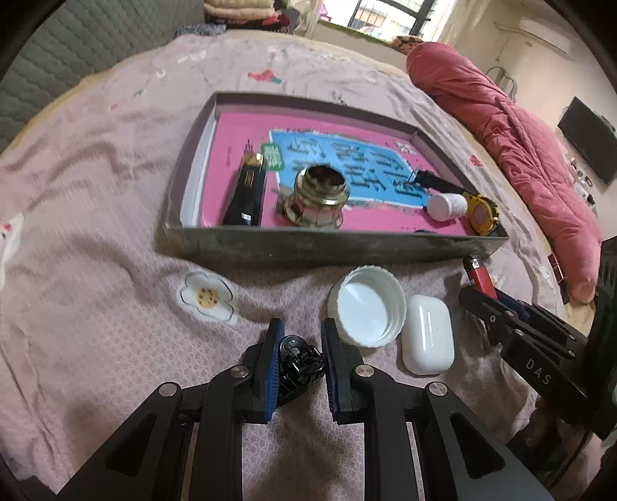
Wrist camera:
How far from pixel column 152, row 314 is the small black clip at column 297, row 360? Tell me briefly.

roughly 7.8 cm

Report the point-to-point distance between pixel column 320, row 365 and pixel column 159, row 163. Tell me briefly.

Best guess: 20.0 cm.

What is the distance between the camera and pixel column 320, row 365? Tell me briefly.

10.5 cm or so.

Please report the distance between the lens and the small black clip at column 297, row 360. Tell me briefly.

The small black clip at column 297, row 360 sits about 10.6 cm away.

